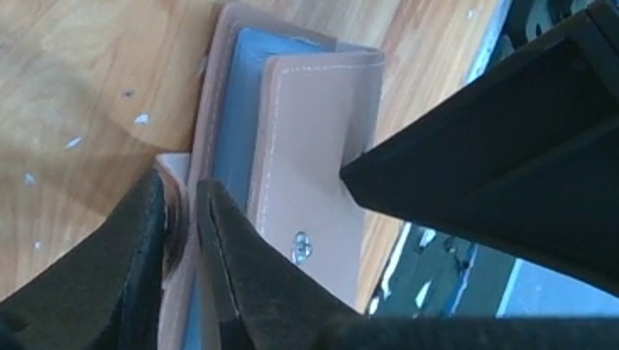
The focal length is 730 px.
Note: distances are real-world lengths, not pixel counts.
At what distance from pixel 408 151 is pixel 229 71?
0.172 feet

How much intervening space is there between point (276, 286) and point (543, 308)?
1.341ft

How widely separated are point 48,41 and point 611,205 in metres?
0.13

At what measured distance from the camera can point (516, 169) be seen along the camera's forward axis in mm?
188

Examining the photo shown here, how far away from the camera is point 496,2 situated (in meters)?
0.34

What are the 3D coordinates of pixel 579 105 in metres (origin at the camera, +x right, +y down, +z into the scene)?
(0.060, -0.016, 0.178)

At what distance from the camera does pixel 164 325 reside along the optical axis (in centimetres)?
20.1

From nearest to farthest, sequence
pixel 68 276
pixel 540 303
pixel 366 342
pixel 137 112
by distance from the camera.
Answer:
1. pixel 366 342
2. pixel 68 276
3. pixel 137 112
4. pixel 540 303

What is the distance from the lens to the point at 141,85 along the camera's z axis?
0.18 meters

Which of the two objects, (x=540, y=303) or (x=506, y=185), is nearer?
(x=506, y=185)

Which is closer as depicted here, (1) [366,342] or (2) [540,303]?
(1) [366,342]

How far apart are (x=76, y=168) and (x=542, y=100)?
11.0cm

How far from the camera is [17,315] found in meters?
0.07

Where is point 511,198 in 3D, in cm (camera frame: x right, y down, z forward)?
(4.8, 0.5, 19.3)

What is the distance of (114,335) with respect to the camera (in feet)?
0.23

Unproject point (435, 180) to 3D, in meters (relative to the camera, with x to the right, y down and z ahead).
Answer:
(0.032, 0.001, 0.202)

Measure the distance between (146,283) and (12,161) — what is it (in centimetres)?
6.8

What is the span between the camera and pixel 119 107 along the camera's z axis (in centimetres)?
17.4

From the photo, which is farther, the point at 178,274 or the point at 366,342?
the point at 178,274

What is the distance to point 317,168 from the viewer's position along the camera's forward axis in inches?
8.04

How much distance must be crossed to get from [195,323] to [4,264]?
64 mm

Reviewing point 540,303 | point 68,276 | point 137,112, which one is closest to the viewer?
point 68,276

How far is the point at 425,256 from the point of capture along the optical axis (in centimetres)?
33.2
